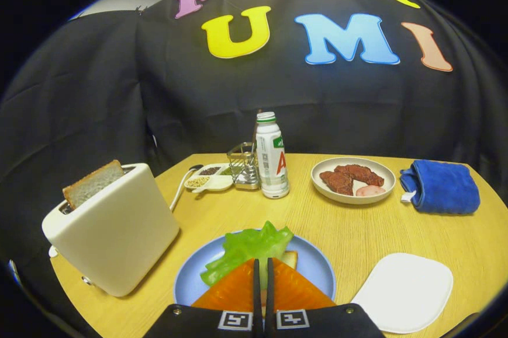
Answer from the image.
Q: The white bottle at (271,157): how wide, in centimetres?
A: 6.0 cm
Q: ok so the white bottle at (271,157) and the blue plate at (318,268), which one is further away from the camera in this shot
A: the white bottle
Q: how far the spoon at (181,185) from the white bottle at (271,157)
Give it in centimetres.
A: 28.3 cm
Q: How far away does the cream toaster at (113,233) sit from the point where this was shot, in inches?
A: 7.7 in
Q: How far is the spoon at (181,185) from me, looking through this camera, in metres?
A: 0.509 m
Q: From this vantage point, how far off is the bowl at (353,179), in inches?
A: 17.5 in
